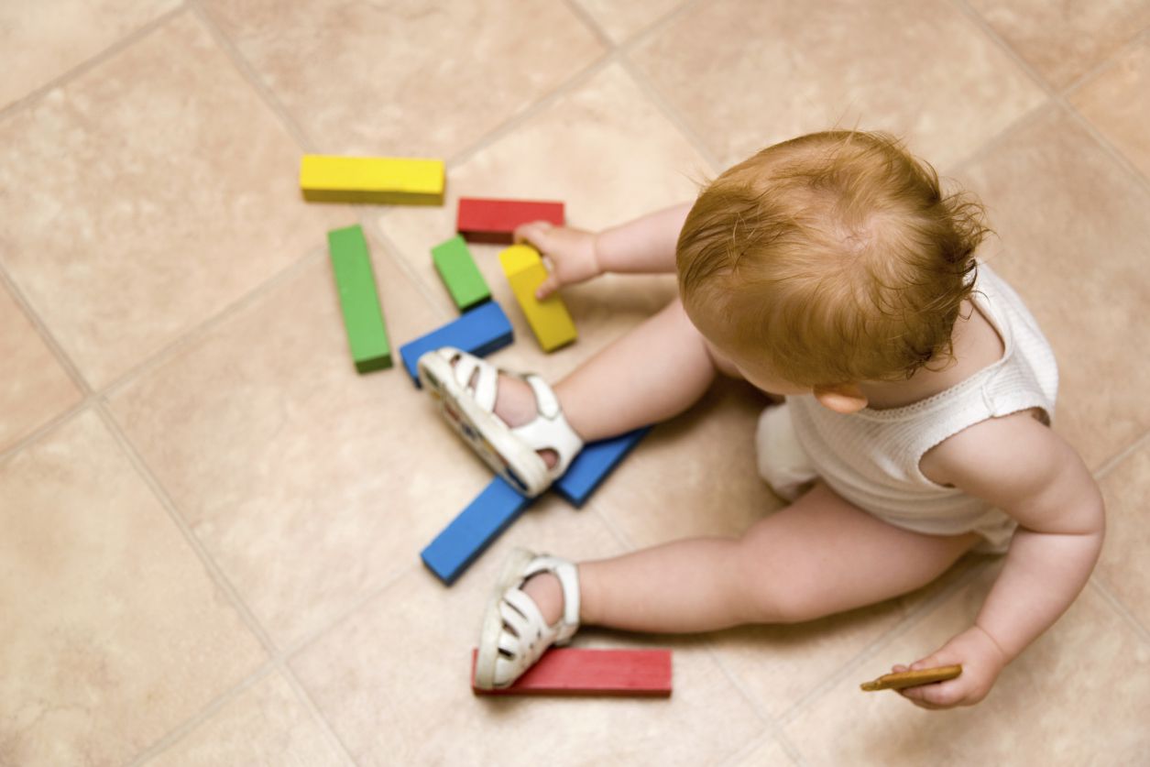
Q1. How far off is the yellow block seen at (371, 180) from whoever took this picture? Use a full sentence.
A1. The camera's distance to the yellow block seen at (371, 180) comes out to 1.31 metres.

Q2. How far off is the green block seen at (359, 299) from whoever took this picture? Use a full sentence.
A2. The camera's distance to the green block seen at (359, 299) comes out to 1.28 metres.

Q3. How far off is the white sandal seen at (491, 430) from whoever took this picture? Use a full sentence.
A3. The camera's distance to the white sandal seen at (491, 430) comes out to 1.19 metres.

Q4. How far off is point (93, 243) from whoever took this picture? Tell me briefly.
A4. The camera's distance to point (93, 243) comes out to 1.31 metres.

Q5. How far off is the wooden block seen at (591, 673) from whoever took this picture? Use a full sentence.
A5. The camera's distance to the wooden block seen at (591, 673) comes out to 1.20 metres.

